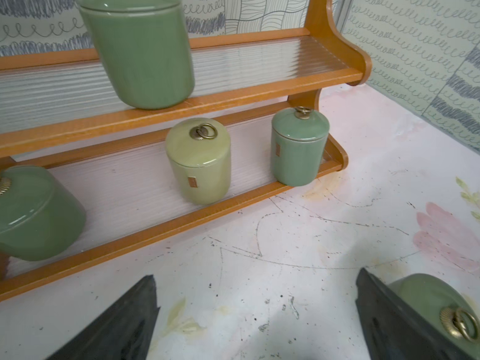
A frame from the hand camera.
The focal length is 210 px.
[INFO] L/R of the green canister located at column 135, row 22 w.r.t. gripper: left
[INFO] fingertip plane to the green canister located at column 135, row 22: 10.9 cm
[INFO] up-down alignment to the green canister located at column 135, row 22, tool frame: up 10.8 cm
